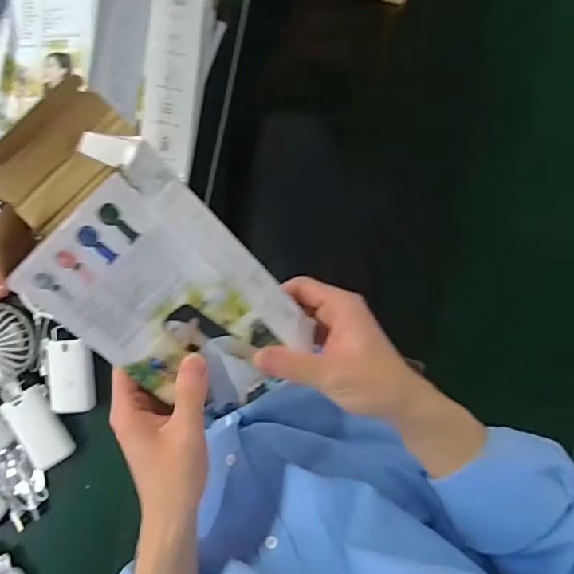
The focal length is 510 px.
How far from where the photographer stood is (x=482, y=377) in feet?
4.470

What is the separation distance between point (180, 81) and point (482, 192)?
104.5 cm

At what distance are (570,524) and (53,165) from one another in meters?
0.440

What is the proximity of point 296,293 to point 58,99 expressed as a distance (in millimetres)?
219

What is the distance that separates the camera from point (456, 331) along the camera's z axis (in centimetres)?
140.0

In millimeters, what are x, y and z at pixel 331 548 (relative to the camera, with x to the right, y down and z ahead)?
(30, 204, 418)

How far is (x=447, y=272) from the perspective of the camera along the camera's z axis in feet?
4.594

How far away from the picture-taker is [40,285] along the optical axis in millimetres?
303

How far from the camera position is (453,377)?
138.0cm

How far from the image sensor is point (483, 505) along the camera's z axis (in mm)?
432

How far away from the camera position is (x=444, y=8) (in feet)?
4.205

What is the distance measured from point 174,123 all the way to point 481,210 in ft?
3.464

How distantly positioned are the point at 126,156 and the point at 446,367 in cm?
123.2

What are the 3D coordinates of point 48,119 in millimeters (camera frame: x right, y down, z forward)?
(-160, -112, 316)

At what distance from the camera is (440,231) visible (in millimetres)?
1402

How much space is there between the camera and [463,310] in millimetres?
1397

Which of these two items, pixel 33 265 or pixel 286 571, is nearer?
pixel 33 265

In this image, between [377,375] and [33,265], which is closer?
[33,265]

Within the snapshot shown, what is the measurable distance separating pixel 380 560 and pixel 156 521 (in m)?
0.154

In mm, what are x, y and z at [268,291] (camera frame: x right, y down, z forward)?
(-17, 2, 375)
